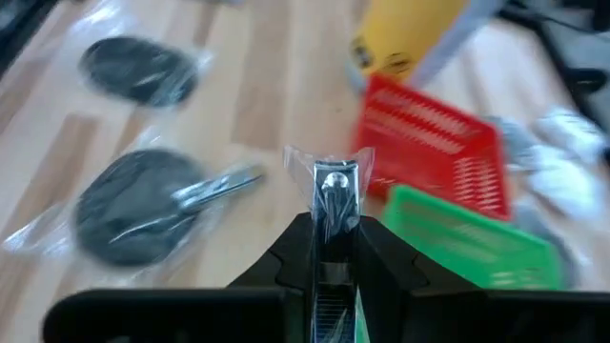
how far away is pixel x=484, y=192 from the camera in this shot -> 30.0 centimeters
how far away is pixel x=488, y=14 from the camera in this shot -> 27.4 centimeters
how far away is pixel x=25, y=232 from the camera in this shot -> 20.3 centimeters
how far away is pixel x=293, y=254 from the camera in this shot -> 7.3 centimeters
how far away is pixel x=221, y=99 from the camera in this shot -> 30.4 centimeters
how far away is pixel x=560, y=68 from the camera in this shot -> 55.2 centimeters
